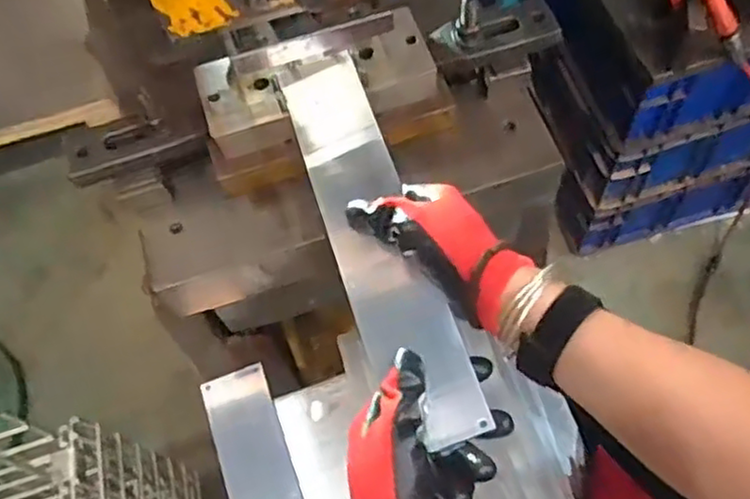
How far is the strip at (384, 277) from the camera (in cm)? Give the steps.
Edges: (307, 75), (454, 445)
True size: about 28.4 cm
Size in pixels = sqrt((454 - 307)^2 + (445 - 75)^2) = 398 px
Focal length: about 680 px
Depth = focal length * true size / size in pixels = 680 * 28.4 / 398 = 48.5 cm
